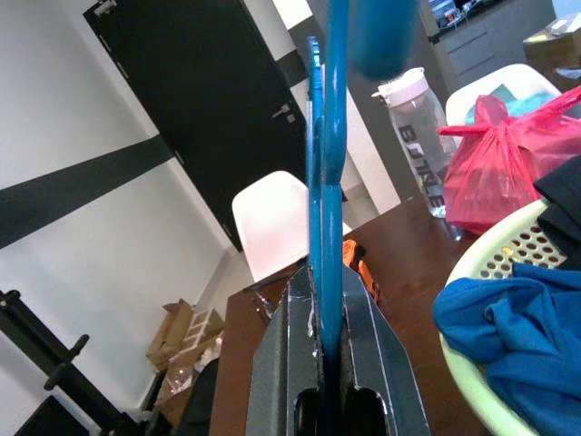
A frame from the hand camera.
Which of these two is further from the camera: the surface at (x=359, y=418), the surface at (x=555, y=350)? The surface at (x=555, y=350).
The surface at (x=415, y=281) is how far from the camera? 468 millimeters.
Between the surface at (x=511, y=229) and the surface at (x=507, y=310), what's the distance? 130 millimeters.
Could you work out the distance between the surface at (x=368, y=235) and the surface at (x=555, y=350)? 483 millimeters.
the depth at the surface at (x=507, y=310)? 201 millimeters.
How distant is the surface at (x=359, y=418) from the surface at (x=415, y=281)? 430 millimeters.
